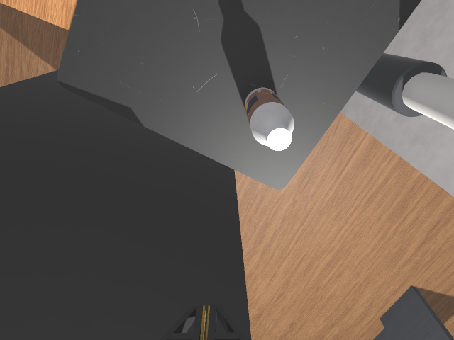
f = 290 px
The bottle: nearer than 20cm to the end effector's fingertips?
no
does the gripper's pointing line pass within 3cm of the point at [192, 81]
no
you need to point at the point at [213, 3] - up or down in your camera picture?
up
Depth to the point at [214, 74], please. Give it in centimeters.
~48.2cm
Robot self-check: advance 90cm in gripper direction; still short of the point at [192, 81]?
no
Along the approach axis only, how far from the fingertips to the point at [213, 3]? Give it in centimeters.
~43.5cm
